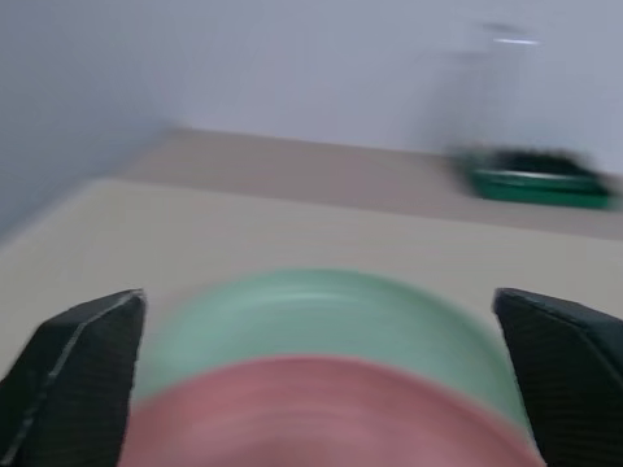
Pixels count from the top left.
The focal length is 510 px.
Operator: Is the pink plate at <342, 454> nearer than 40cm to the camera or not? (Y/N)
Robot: Y
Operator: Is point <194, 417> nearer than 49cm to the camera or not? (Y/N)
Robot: Y
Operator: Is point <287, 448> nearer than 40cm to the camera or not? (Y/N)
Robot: Y
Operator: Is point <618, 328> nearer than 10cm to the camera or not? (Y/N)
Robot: Y
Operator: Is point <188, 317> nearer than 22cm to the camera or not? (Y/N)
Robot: N
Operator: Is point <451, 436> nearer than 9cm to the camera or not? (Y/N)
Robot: N
